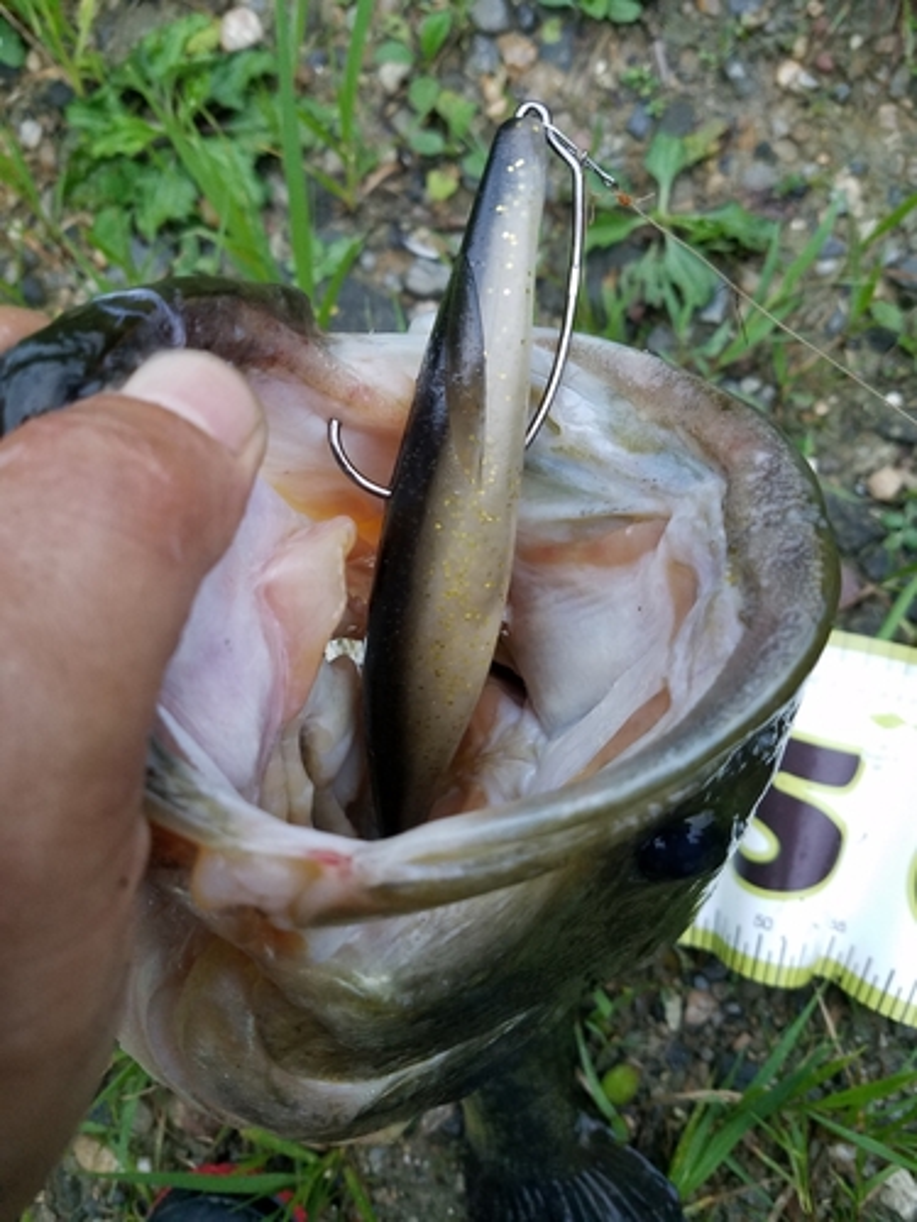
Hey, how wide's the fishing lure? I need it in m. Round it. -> ~0.03 meters.
